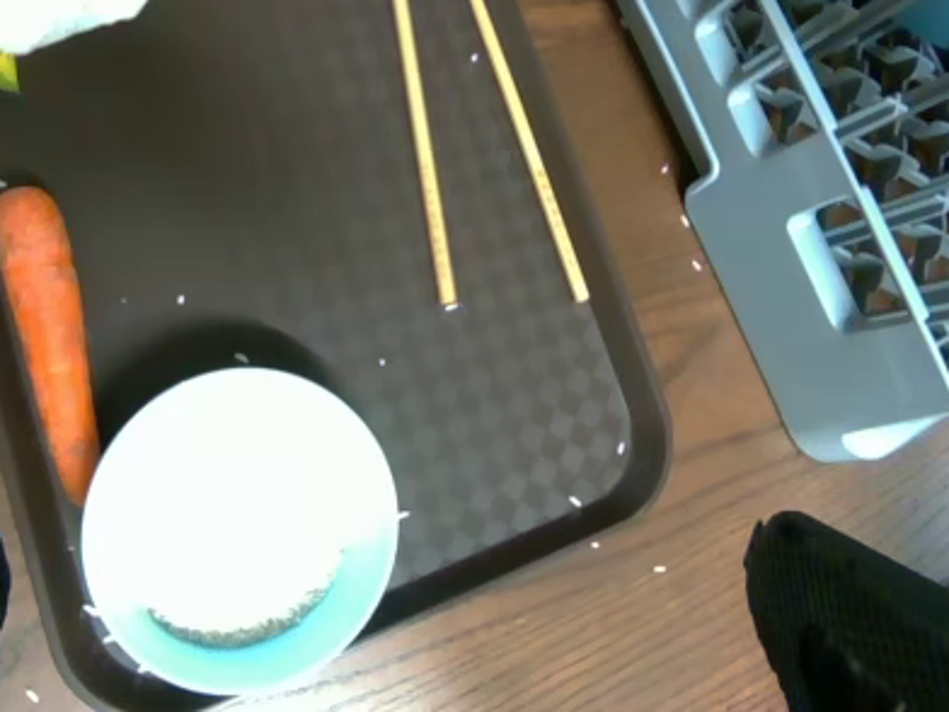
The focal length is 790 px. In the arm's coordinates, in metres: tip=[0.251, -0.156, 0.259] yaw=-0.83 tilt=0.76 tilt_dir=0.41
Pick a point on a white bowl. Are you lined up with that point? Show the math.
White bowl: at (243, 461)
Spot straight below the gripper: (200, 498)
Gap right in the picture ≈ 0.016 m
Gap up in the picture ≈ 0.016 m
Picture right, in the arm's axes = (cos(yaw), sin(yaw)) = (cos(-0.83), sin(-0.83)) = (0.675, -0.738)
Picture up, in the arm's axes = (-sin(yaw), cos(yaw)) = (0.738, 0.675)
Move = gap right × picture right + gap up × picture up = 0.016 × (0.675, -0.738) + 0.016 × (0.738, 0.675) = (0.023, -0.001) m
Goal = tip + move = (0.251, -0.156) + (0.023, -0.001) = (0.274, -0.157) m
Length of the move = √(0.023² + (-0.001)²) = 0.023 m
Lined up (within 0.02 m)? 0.023 ≥ 0.02, so no
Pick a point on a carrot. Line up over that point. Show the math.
Carrot: at (27, 219)
Spot straight below the gripper: (200, 498)
Gap right in the picture ≈ -0.077 m
Gap up in the picture ≈ 0.110 m
Picture right, in the arm's axes = (cos(yaw), sin(yaw)) = (cos(-0.83), sin(-0.83)) = (0.675, -0.738)
Picture up, in the arm's axes = (-sin(yaw), cos(yaw)) = (0.738, 0.675)
Move = gap right × picture right + gap up × picture up = -0.077 × (0.675, -0.738) + 0.110 × (0.738, 0.675) = (0.029, 0.131) m
Goal = tip + move = (0.251, -0.156) + (0.029, 0.131) = (0.280, -0.025) m
Length of the move = √(0.029² + 0.131²) = 0.134 m
Lined up already (within 0.02 m)? 0.134 ≥ 0.02, so no
